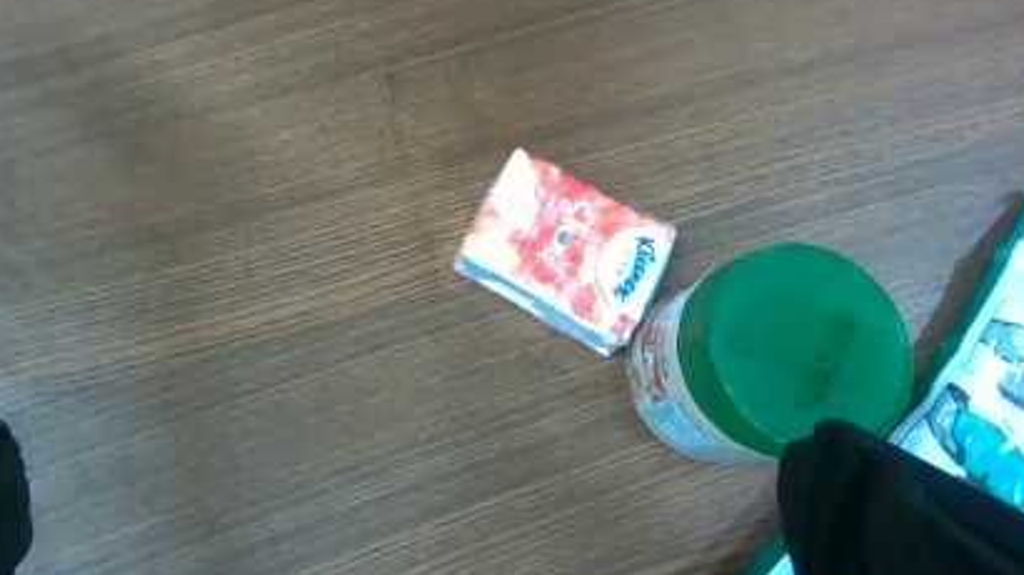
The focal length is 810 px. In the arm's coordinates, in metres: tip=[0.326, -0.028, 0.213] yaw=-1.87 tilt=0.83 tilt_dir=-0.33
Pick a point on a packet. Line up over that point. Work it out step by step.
Packet: at (560, 248)
Going straight down, the gripper lands at: (385, 482)
Gap right in the image: about 0.066 m
Gap up in the image: about 0.086 m
Image right, in the arm's axes = (cos(yaw), sin(yaw)) = (cos(-1.87), sin(-1.87)) = (-0.295, -0.956)
Image up, in the arm's axes = (-sin(yaw), cos(yaw)) = (0.956, -0.295)
Move = gap right * image right + gap up * image up = 0.066 * (-0.295, -0.956) + 0.086 * (0.956, -0.295) = (0.063, -0.088) m
Target = tip + move = (0.326, -0.028) + (0.063, -0.088) = (0.389, -0.116) m
Length of the move = sqrt(0.063^2 + (-0.088)^2) = 0.108 m
Already lined up (within 0.02 m)? 0.108 >= 0.02, so no
